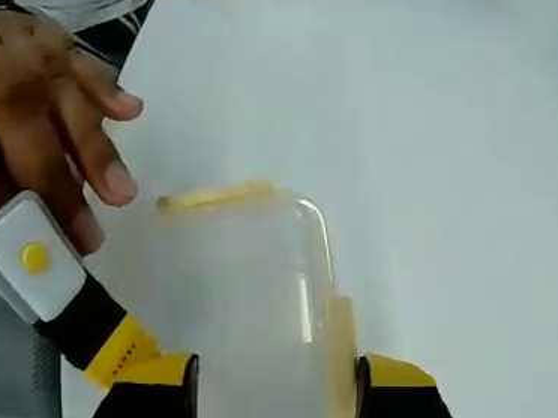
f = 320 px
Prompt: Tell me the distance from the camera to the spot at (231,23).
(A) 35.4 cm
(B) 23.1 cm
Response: A

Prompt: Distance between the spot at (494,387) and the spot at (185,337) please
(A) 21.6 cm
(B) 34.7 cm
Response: A

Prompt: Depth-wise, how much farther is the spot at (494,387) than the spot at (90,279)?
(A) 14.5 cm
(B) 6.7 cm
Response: B

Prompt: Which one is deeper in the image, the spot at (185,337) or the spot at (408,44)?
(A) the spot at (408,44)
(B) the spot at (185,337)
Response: A

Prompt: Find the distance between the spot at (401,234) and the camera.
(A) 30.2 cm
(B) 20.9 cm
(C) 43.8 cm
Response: B

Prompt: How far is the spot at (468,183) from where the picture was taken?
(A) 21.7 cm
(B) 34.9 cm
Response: A

